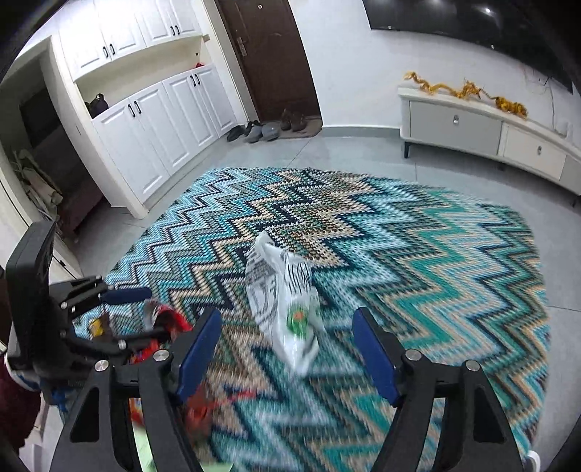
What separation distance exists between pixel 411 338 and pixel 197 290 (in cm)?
21.5

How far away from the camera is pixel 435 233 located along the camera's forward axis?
7.68 inches

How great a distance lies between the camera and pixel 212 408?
14.3cm

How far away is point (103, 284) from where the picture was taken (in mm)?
183

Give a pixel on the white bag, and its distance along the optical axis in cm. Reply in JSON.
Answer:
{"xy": [287, 309], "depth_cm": 13.6}

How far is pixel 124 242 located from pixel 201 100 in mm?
1509

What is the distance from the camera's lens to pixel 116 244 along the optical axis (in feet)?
4.688

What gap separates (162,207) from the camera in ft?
5.085

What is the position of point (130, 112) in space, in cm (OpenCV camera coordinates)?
(-121.5, -109.5, 114.3)

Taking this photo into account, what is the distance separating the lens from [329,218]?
0.251 metres

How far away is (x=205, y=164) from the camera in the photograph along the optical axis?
1883mm

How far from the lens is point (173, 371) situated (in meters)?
0.066

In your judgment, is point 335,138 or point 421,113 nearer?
point 421,113

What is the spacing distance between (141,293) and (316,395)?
0.652 feet

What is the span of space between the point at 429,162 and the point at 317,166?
0.712 m

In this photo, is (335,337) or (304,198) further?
(304,198)

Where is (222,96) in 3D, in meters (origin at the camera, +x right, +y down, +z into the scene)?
(-0.691, -1.690, 1.900)
